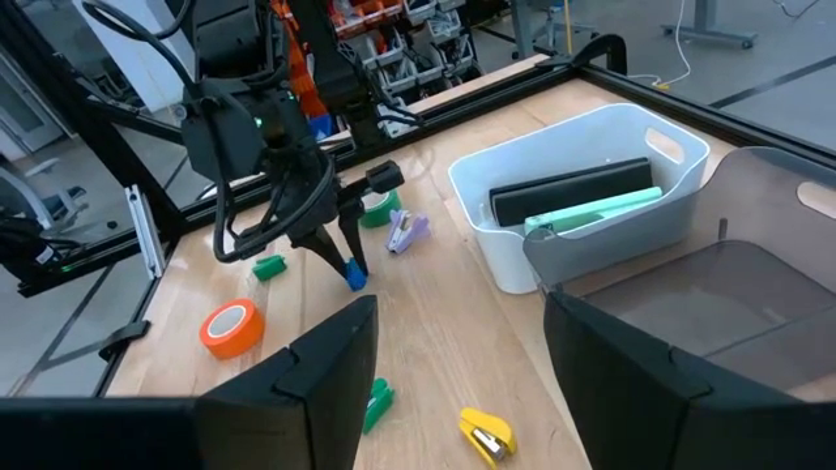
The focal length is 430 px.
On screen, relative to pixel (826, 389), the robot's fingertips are higher.
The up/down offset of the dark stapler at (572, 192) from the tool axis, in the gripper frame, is 45 mm down.
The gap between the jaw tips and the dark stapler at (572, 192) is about 323 mm.
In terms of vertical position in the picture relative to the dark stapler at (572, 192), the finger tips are further down.
